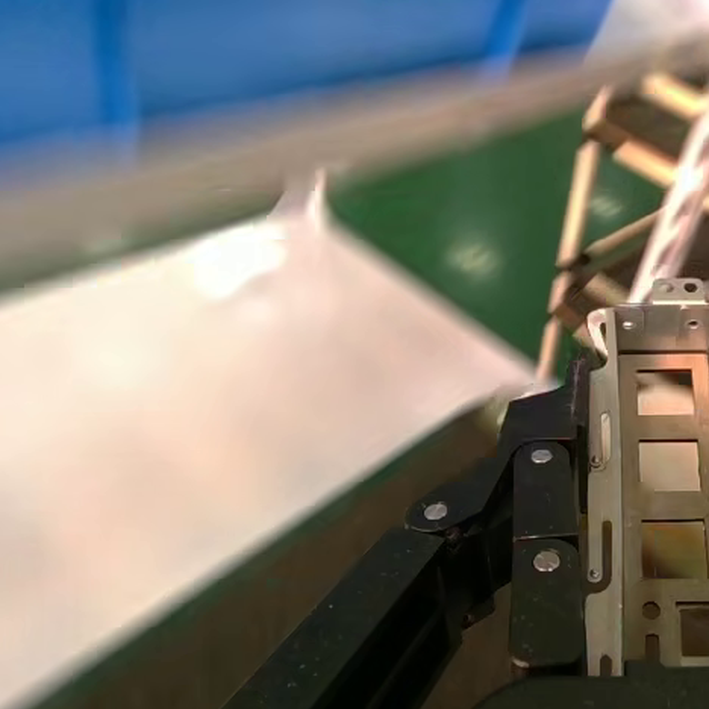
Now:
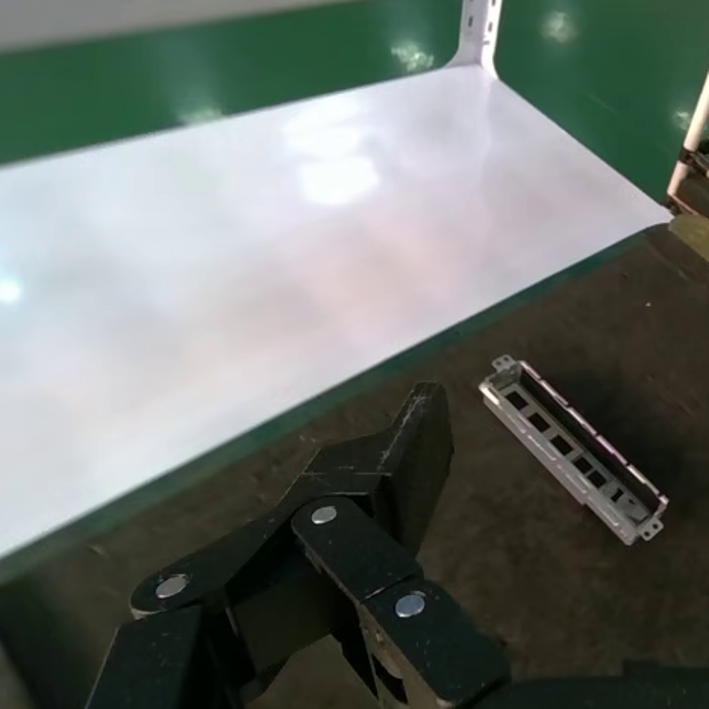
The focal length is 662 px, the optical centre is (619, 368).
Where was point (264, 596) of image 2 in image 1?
on the gripper
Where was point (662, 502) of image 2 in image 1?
out of view
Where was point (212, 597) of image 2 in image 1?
on the gripper
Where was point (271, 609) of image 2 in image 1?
on the gripper
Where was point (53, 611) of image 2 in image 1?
out of view
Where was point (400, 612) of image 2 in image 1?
on the gripper
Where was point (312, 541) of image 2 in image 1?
on the gripper
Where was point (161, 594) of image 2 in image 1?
on the gripper
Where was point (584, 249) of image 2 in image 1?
[415, 419]
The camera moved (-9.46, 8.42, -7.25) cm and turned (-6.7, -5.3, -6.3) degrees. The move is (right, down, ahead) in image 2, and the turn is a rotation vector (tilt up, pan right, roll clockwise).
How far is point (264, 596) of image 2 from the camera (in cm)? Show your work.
In image 1: it moves with the camera, so can't triangulate
Depth by eye ≈ 9.6 cm
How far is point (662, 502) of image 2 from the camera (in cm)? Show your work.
In image 1: out of view, so can't triangulate
Depth by eye ≈ 37.9 cm
